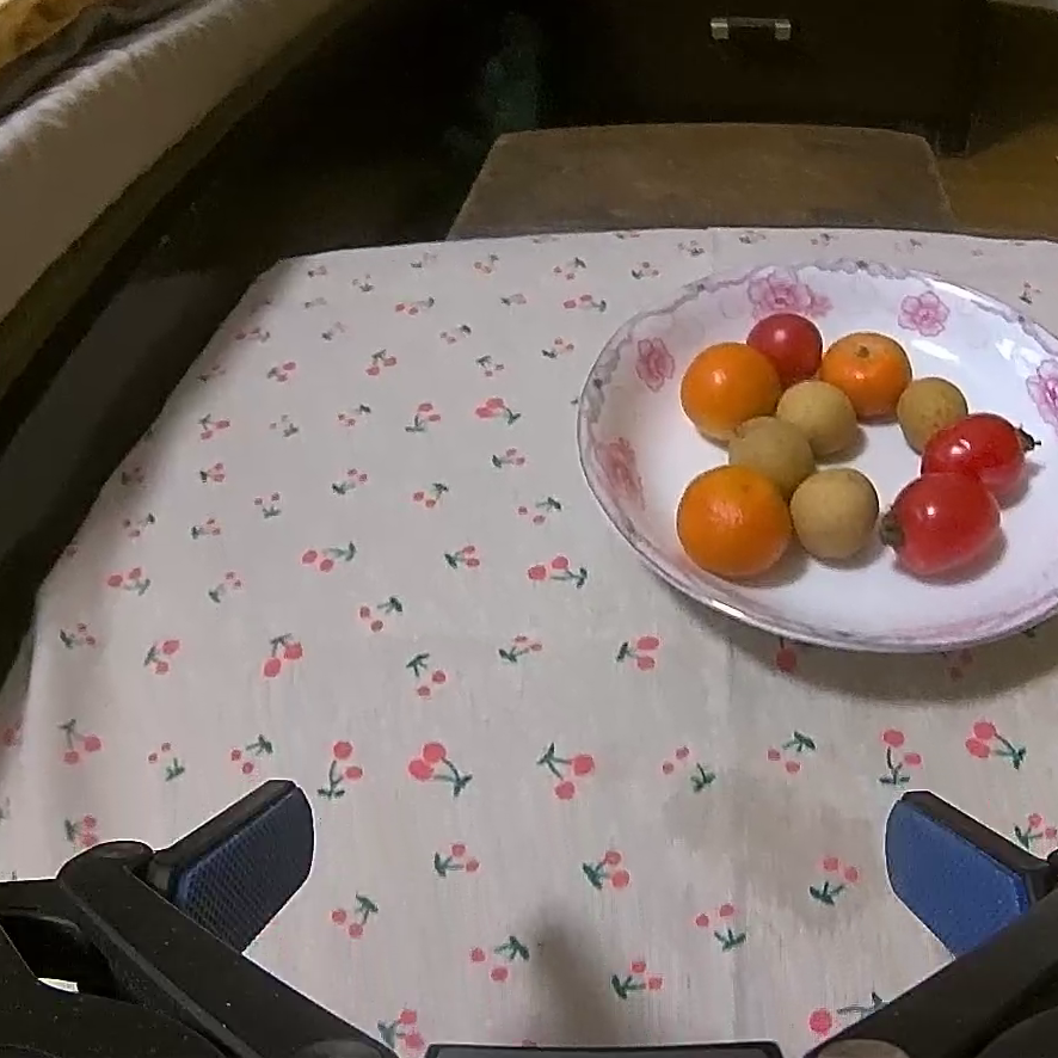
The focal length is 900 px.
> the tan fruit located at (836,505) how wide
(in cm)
around 2.7cm
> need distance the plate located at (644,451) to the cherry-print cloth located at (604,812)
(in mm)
around 126mm
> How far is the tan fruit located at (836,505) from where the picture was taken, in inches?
around 10.4in
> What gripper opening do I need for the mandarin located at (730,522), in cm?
around 3.4cm
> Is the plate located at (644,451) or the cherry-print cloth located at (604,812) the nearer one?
the cherry-print cloth
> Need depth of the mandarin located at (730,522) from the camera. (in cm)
around 25.9cm
